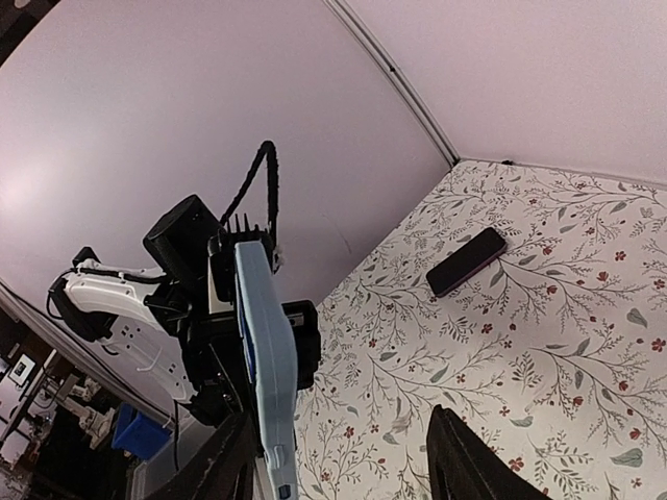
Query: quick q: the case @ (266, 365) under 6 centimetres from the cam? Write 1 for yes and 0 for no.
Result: 0
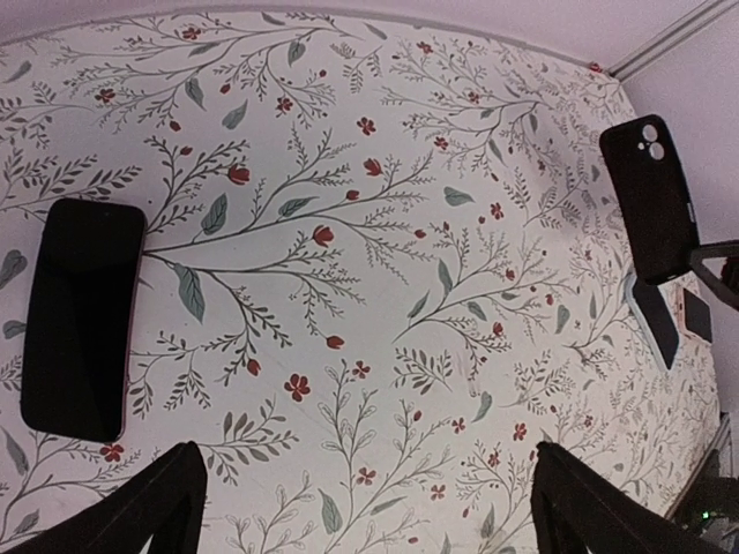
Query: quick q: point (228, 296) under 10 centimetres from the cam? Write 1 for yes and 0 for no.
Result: 0
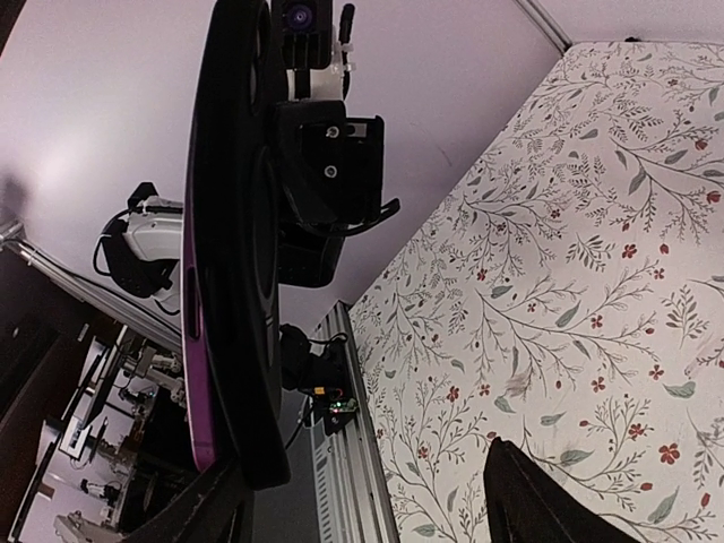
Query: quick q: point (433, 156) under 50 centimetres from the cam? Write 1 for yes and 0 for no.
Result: 0
